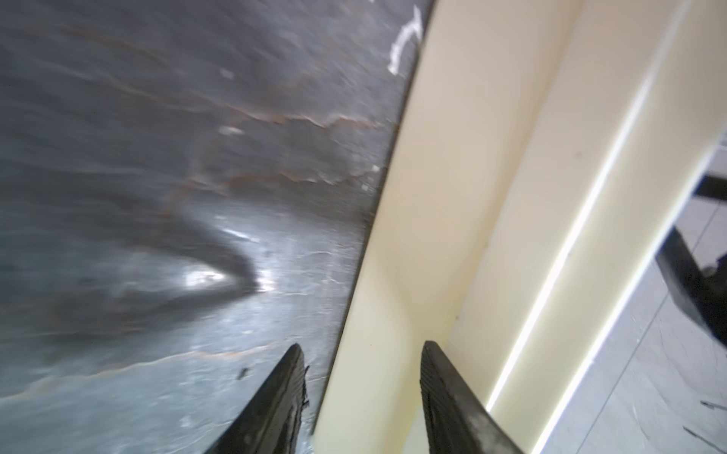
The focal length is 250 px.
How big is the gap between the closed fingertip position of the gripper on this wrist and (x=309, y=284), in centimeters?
4.0

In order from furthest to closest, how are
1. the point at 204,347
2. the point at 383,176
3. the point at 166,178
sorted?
the point at 383,176 > the point at 204,347 > the point at 166,178

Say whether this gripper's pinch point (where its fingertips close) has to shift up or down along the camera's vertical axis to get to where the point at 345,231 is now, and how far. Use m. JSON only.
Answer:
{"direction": "up", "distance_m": 0.044}

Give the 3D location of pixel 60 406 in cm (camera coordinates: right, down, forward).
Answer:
(-8.8, 5.2, 7.4)

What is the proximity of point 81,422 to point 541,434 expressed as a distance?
14.4cm

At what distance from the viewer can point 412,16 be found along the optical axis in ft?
0.336

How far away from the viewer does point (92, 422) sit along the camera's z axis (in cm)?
8.1

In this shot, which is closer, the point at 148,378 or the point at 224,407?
the point at 148,378

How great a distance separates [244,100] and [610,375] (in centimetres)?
86.6

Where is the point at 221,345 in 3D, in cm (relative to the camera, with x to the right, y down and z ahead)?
(-5.6, 4.8, 10.1)

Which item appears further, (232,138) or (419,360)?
(419,360)

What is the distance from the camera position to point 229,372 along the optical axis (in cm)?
10.7

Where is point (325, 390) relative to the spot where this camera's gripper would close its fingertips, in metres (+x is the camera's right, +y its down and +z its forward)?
(-0.023, 0.050, 0.061)

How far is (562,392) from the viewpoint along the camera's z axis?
0.247 feet

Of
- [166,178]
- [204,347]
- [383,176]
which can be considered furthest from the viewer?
[383,176]

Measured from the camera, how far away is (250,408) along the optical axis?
0.065m

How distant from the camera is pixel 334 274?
0.414ft

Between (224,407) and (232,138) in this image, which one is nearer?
(232,138)

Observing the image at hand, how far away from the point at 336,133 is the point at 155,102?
0.055m

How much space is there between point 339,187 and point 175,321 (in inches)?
2.91

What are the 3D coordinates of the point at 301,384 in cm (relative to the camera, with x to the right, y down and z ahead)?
(-2.2, 5.6, 9.1)

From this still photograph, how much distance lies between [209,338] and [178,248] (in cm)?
3.8

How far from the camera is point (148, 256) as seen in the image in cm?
7.5

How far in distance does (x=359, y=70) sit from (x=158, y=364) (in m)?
0.122

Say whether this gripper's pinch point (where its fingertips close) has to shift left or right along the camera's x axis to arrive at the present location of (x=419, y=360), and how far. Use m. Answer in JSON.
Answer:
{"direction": "right", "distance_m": 0.023}

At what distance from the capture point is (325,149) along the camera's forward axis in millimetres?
99

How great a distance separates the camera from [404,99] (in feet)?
0.378
